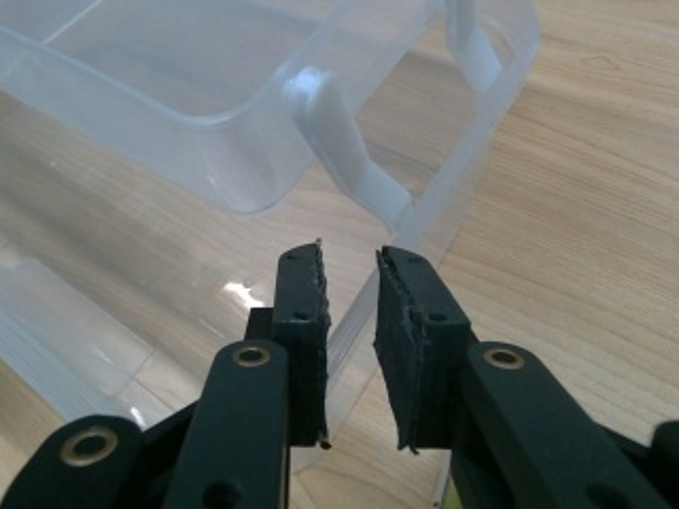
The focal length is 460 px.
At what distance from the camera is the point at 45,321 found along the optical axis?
22.6 centimetres

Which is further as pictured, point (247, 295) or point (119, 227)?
point (119, 227)

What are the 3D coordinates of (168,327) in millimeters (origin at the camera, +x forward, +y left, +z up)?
(220, 84, -36)

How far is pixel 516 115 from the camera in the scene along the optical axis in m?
0.27

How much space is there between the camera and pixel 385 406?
19.6cm

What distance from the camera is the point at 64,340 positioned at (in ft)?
0.72

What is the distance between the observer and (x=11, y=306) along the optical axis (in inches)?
9.11

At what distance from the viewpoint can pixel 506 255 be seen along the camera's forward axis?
22.7 centimetres

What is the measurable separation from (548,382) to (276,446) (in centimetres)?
4.0

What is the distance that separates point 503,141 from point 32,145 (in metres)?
0.30

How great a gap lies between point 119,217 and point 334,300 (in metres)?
0.14

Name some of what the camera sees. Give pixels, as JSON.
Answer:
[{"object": "thin base wall", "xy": [459, 177]}]

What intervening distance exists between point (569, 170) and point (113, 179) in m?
0.26

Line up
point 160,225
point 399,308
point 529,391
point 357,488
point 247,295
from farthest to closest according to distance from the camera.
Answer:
point 160,225 > point 247,295 > point 357,488 > point 399,308 > point 529,391

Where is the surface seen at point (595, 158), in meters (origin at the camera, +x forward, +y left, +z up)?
(0.252, -0.134, 0.051)

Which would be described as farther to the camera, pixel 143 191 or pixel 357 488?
pixel 143 191

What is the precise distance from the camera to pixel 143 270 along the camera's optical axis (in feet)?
0.78

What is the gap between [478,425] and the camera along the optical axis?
0.07 metres
